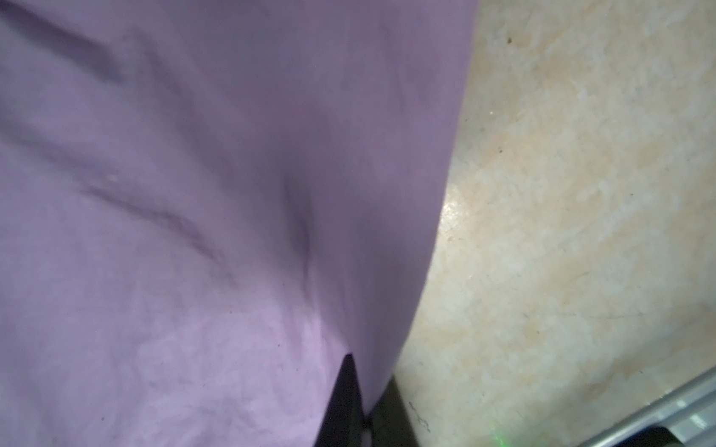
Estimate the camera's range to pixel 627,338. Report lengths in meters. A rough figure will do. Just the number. 0.17
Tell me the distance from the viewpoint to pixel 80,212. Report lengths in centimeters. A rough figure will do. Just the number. 10
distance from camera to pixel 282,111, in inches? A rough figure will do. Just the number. 4
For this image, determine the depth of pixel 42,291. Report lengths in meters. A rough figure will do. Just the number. 0.11
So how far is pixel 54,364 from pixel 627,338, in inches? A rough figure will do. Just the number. 11
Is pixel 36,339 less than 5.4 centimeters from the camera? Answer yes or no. No
